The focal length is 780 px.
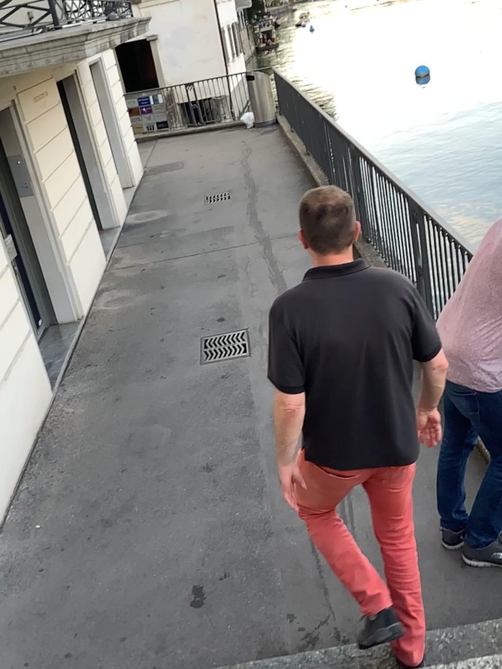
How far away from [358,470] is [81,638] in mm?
1811

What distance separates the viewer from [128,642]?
11.6 feet

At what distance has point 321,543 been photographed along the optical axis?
9.18 feet

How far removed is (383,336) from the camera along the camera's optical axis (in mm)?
2412

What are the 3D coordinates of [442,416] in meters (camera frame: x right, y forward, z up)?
(0.85, 3.48, -0.36)

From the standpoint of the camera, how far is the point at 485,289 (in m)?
3.12

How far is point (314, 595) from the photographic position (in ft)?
11.9

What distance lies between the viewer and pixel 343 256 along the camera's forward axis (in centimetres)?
240

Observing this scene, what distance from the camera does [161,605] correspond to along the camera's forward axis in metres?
3.74

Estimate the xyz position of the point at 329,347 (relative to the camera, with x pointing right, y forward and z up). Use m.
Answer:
(0.24, 2.37, -0.04)

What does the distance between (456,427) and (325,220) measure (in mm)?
1527

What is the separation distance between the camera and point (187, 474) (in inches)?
187

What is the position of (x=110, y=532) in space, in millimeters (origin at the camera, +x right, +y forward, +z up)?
(-780, 4339, -1104)

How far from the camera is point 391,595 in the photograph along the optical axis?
2.91m
